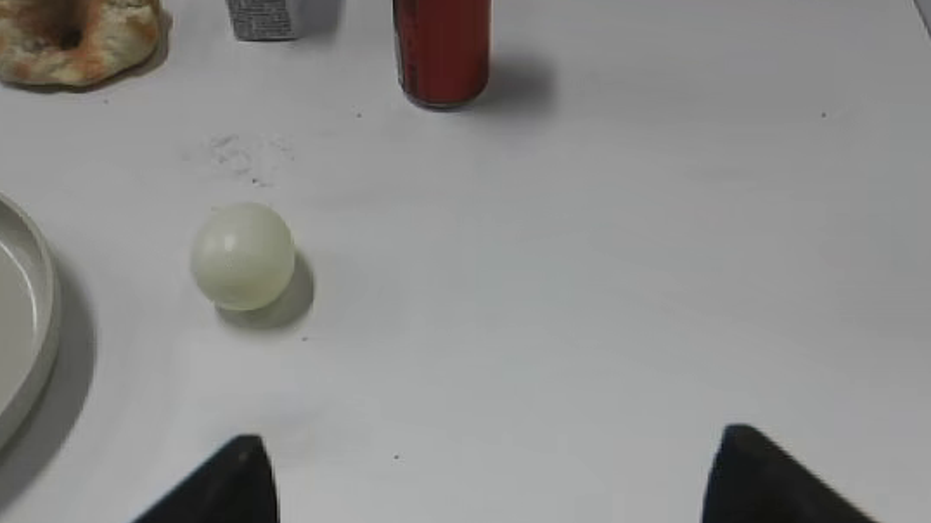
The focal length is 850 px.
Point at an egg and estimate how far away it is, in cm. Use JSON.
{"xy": [243, 255], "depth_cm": 38.7}
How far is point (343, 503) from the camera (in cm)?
36.4
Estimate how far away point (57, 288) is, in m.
0.40
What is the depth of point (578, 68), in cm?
53.6
